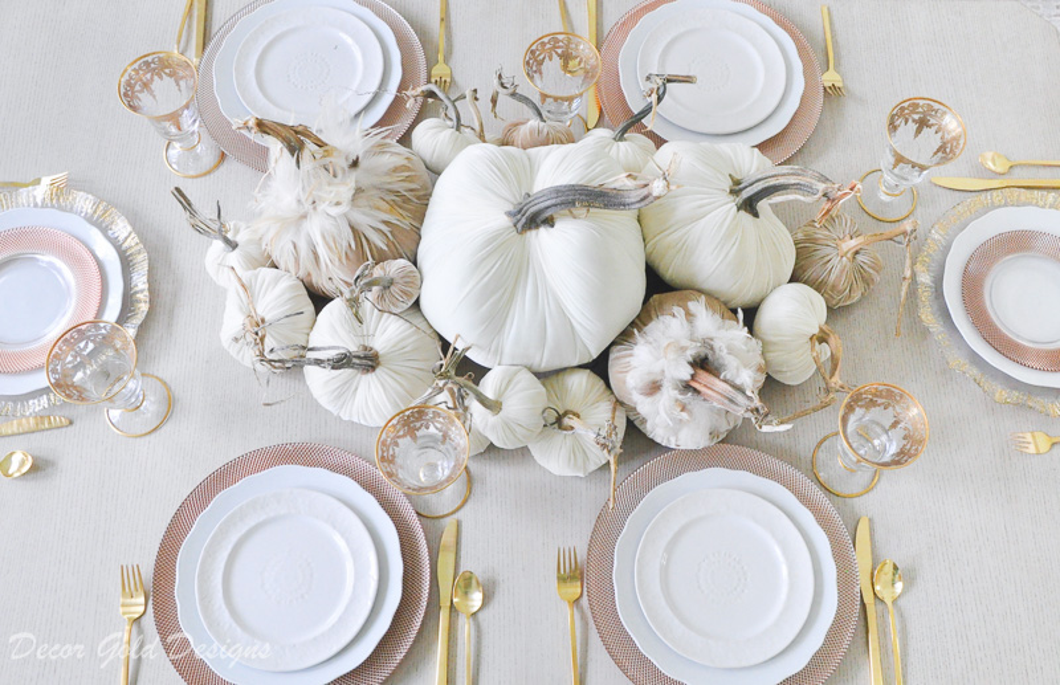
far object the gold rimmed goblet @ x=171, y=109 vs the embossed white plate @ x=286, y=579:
The gold rimmed goblet
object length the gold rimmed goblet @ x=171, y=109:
18 cm
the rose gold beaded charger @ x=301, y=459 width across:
31 cm
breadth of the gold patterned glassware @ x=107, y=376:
9 cm
